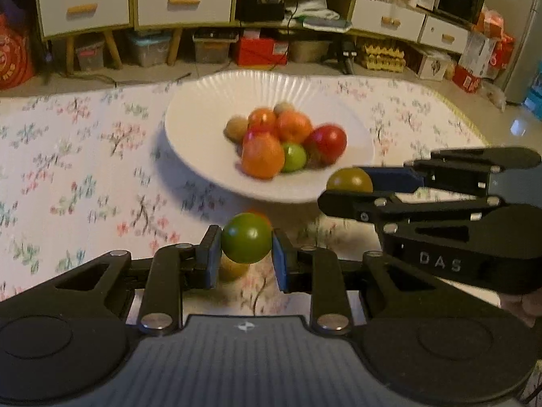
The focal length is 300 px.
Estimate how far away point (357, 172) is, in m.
0.183
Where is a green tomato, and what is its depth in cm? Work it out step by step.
Location: (246, 237)
Opposite edges: (246, 213), (246, 263)
Apparent span = 263 − 213 = 50 px
Real span ≈ 2.6 cm
Depth = focal length × real span ÷ apparent span = 300 × 2.6 ÷ 50 = 15.6 cm
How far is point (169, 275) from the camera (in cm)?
8.2
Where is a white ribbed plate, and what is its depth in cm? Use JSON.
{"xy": [199, 110], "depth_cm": 31.0}
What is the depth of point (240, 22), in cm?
109.0
